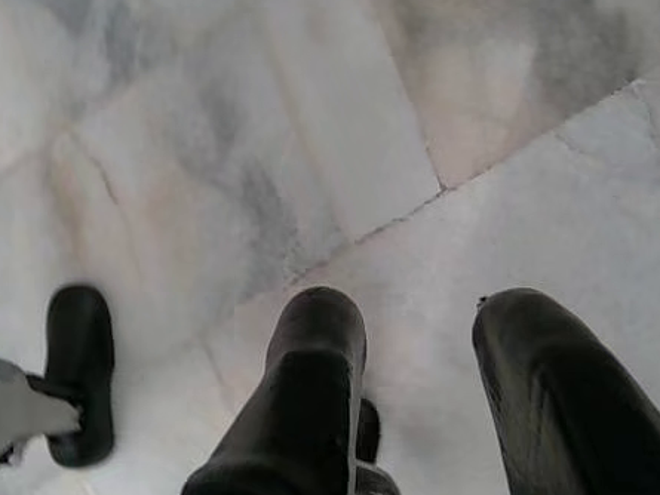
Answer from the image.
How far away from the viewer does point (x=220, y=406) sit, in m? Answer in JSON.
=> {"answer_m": 0.641}
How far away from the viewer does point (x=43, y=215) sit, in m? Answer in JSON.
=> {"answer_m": 0.665}
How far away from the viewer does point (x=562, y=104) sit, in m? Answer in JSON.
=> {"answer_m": 0.637}
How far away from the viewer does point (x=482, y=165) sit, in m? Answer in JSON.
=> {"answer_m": 0.637}
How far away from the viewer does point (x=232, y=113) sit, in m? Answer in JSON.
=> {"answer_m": 0.656}
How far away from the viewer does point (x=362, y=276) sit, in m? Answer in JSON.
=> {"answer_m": 0.637}
